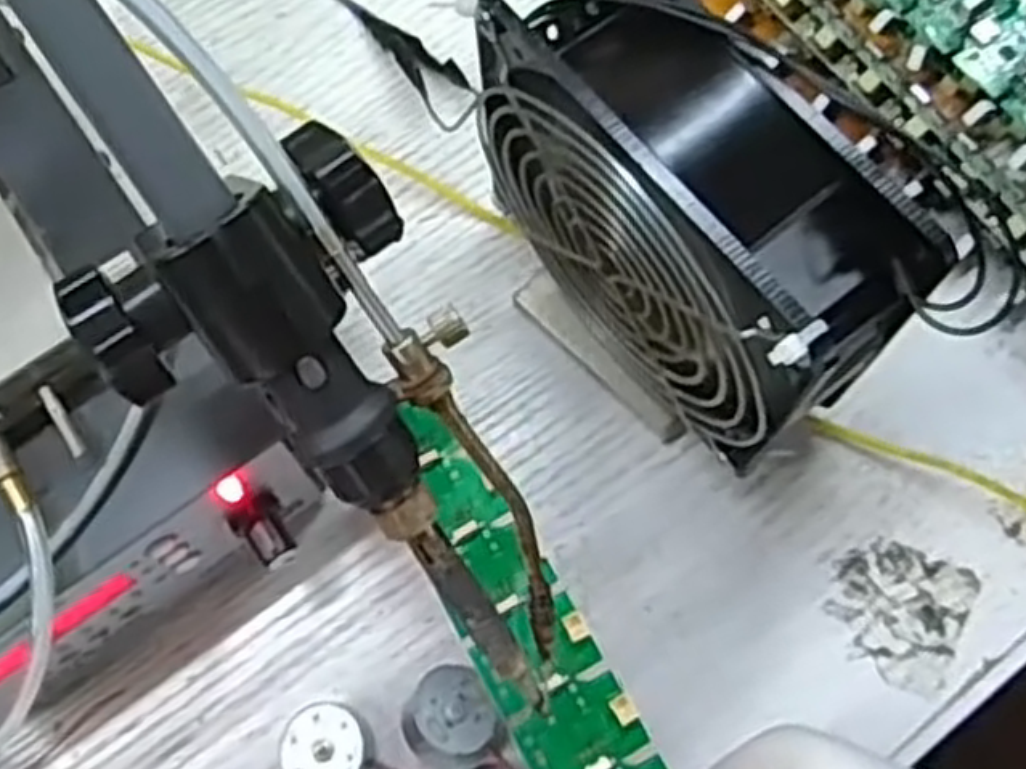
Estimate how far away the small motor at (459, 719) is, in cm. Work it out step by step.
Opposite edges: (402, 722), (503, 722)
Physical span ≈ 2.8 cm
Span in pixels = 503 - 402 = 101 px
Focal length ≈ 1100 px
Distance = focal length × physical span / span in pixels = 1100 × 2.8 / 101 = 30.5 cm
